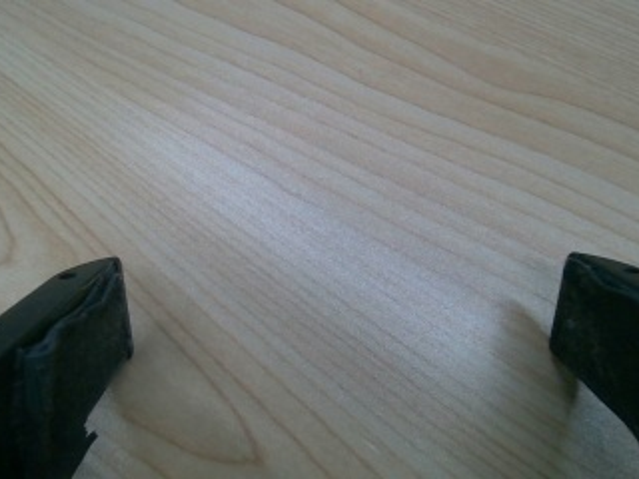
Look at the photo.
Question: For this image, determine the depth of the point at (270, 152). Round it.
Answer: 12 centimetres

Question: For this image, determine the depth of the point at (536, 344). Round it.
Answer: 11 centimetres

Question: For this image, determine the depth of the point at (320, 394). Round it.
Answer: 10 centimetres

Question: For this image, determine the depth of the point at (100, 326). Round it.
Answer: 7 centimetres

